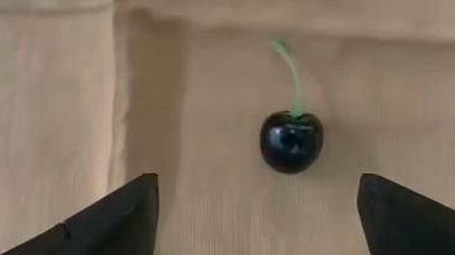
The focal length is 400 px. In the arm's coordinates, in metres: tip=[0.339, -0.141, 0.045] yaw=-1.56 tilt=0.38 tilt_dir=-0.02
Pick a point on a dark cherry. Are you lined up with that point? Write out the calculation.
Dark cherry: at (292, 134)
Going straight down, the gripper lands at: (255, 176)
Error right in the picture ≈ 0.013 m
Error up in the picture ≈ 0.017 m
Picture right, in the arm's axes = (cos(yaw), sin(yaw)) = (cos(-1.56), sin(-1.56)) = (0.011, -1.000)
Picture up, in the arm's axes = (-sin(yaw), cos(yaw)) = (1.000, 0.011)
Move = error right * picture right + error up * picture up = 0.013 * (0.011, -1.000) + 0.017 * (1.000, 0.011) = (0.017, -0.013) m
New position = tip + move = (0.339, -0.141) + (0.017, -0.013) = (0.356, -0.154) m
Distance to move = sqrt(0.017^2 + (-0.013)^2) = 0.021 m
Lined up (within 0.02 m)? 0.021 >= 0.02, so no
